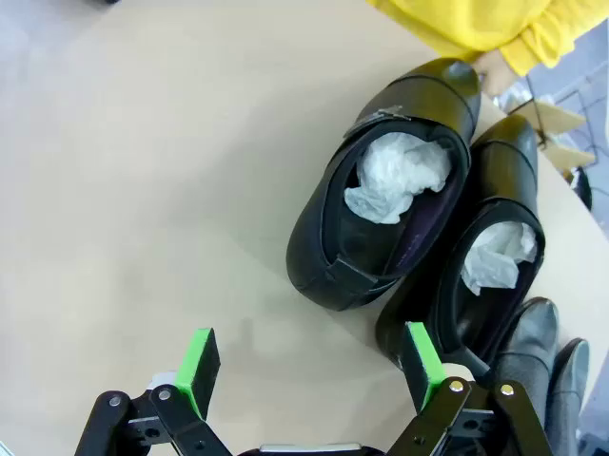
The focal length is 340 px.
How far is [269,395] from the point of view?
24.3cm

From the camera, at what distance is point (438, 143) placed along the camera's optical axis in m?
0.208

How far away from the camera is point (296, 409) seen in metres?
0.244

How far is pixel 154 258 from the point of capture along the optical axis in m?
0.245

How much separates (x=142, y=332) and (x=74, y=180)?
0.456 ft

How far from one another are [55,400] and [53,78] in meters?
0.299

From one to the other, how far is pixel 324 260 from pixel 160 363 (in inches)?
6.03

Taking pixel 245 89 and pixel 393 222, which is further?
pixel 245 89

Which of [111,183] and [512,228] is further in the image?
[111,183]

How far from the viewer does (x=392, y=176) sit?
224 mm

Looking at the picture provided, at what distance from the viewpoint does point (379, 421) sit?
252mm

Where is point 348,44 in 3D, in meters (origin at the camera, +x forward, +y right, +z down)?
(0.302, 0.044, -0.188)

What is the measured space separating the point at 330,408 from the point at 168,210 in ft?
0.655

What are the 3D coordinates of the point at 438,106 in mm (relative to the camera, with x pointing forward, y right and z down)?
(234, 100, -97)

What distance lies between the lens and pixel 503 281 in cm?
21.9

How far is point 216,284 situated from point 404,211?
146 mm

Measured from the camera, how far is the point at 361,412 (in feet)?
0.824

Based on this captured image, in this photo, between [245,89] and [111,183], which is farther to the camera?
[245,89]

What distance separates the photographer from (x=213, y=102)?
0.271 meters

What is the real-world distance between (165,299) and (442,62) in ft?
1.049

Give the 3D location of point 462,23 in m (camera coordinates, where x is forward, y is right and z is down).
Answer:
(0.431, 0.250, -0.335)
